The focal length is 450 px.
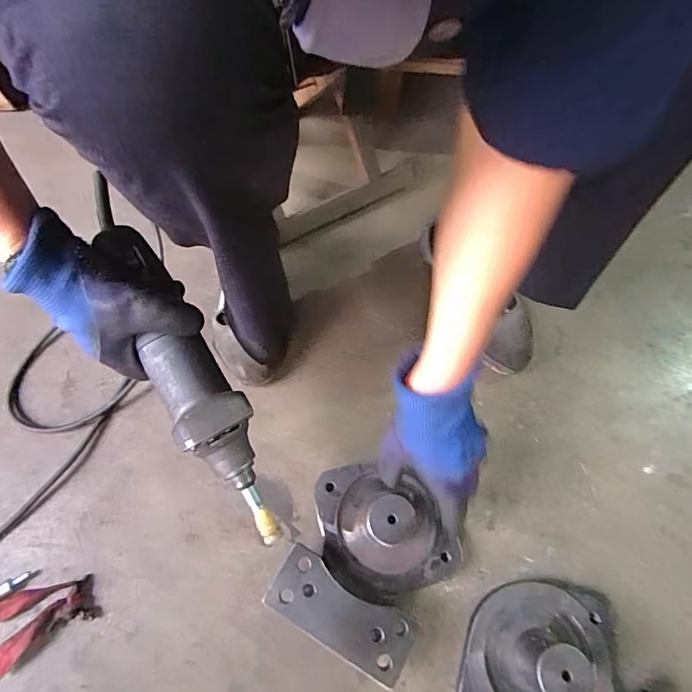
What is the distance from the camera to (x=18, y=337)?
585mm

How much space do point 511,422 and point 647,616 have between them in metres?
0.23

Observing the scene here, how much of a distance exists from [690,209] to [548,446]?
45.6cm

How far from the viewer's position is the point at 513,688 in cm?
43.7

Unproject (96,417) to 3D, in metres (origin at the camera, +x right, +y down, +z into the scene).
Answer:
(-0.297, 0.085, 0.539)

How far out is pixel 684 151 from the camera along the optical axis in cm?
33.7

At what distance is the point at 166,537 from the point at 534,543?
409 mm

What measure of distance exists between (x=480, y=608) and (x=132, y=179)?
0.50 metres

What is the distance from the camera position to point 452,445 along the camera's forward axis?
39.2cm

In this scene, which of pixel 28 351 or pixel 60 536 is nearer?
pixel 60 536

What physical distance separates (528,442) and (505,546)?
0.12 meters

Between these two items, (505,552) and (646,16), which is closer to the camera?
(646,16)

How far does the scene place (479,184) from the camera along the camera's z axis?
0.979ft

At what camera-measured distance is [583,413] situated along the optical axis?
0.57 metres

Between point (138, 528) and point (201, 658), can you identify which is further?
point (138, 528)

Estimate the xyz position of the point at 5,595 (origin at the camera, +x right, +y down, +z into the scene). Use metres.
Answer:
(-0.355, 0.261, 0.473)

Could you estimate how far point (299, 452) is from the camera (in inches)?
21.30

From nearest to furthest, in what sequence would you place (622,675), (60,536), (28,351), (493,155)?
(493,155) < (622,675) < (60,536) < (28,351)

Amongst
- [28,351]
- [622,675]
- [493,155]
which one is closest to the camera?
[493,155]

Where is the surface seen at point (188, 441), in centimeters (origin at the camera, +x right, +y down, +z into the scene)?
(-12.8, 7.8, 36.7)

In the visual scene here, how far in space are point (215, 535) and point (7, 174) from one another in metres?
0.39

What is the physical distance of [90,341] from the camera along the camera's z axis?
363 millimetres

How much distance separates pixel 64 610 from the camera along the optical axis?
0.46m
